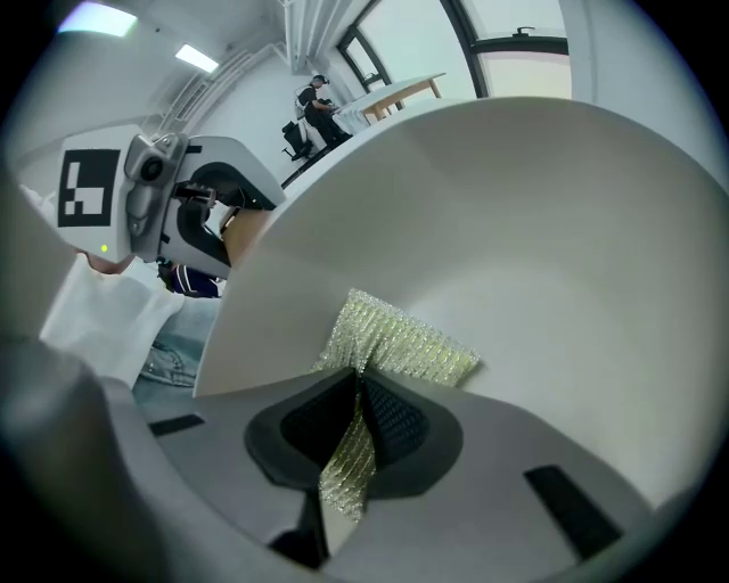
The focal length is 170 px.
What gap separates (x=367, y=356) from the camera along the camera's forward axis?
0.405 ft

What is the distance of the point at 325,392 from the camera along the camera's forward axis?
0.074 metres

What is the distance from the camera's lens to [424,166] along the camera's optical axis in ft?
0.356

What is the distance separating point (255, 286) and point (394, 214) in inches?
4.80

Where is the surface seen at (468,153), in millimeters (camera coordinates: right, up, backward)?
(77, 96, -94)

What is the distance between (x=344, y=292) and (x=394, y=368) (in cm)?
7.2

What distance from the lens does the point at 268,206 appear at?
0.428 feet

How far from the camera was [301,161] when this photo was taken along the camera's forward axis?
3.391 metres

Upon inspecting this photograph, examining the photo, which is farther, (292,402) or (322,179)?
(322,179)

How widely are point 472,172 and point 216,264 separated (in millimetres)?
222

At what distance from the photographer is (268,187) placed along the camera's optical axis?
12.6 centimetres

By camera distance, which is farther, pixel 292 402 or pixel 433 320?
pixel 433 320

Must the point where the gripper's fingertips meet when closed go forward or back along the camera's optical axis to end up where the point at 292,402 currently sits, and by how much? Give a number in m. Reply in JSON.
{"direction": "back", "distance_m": 0.045}

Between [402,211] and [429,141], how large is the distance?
2.18 inches

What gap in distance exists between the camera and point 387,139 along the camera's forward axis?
0.098 meters

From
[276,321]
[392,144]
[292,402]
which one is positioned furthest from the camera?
[276,321]

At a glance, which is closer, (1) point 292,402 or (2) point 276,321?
(1) point 292,402

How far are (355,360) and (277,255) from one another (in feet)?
0.328

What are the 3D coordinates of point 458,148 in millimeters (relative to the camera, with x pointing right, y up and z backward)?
(68, 99, -94)

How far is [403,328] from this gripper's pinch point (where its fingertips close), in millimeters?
47

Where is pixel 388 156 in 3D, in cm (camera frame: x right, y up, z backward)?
(1.9, 9.3, -10.5)

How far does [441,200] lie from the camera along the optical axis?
120 millimetres

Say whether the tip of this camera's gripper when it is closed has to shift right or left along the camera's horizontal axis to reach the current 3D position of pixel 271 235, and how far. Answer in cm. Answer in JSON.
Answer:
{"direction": "left", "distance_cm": 6.1}

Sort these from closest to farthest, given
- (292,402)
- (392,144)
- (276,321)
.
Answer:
(292,402) → (392,144) → (276,321)

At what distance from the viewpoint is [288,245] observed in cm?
12.3

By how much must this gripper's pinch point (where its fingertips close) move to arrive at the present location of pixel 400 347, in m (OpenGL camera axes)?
(0.035, 0.007, -0.015)

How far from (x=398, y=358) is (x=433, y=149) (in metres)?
0.156
